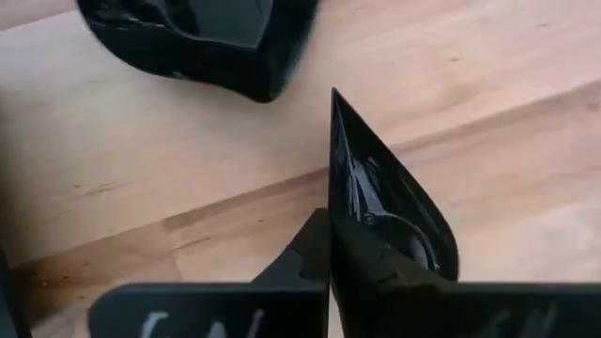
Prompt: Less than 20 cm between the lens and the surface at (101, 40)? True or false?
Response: True.

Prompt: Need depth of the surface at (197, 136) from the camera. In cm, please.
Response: About 12.4 cm.

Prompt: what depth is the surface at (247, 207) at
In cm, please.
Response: About 12.6 cm.

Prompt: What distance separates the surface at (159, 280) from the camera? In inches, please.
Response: About 4.9 in.

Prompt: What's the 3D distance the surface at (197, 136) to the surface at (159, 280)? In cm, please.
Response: About 6.1 cm.

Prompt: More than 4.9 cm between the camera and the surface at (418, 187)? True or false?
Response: True.

